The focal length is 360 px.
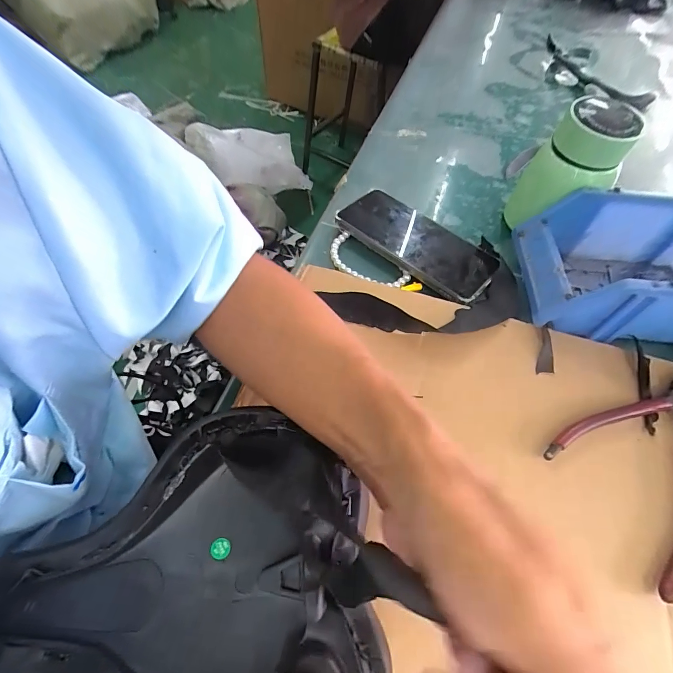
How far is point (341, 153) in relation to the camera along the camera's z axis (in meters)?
1.984

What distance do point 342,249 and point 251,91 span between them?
7.822 feet

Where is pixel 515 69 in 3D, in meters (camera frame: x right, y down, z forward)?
(0.341, -0.508, 0.686)

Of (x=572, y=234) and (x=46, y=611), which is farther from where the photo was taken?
(x=572, y=234)

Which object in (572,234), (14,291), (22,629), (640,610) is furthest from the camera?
(572,234)

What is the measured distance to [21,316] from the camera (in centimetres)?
16.0

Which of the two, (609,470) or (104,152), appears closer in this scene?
(104,152)

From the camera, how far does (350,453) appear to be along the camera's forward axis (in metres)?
0.172

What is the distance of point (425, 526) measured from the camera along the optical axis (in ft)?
0.382

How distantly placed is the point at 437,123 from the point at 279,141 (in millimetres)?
1437

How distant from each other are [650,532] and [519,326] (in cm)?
16.2

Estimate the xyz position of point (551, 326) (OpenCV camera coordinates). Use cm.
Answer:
(18.4, -0.9, 30.8)

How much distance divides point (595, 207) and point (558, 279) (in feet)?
0.294

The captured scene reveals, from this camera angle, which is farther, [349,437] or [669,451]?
[669,451]

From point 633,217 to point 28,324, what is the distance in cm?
46.4

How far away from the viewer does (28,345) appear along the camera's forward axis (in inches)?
6.85

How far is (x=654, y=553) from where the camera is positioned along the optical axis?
0.739 feet

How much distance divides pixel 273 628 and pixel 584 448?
230mm

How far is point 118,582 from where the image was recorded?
7.32 inches

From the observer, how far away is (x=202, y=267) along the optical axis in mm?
201

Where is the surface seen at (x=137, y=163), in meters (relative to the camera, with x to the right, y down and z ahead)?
(-0.097, -0.084, 0.176)

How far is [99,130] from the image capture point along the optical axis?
0.548 feet

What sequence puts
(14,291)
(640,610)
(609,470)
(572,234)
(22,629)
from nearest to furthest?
(14,291), (22,629), (640,610), (609,470), (572,234)
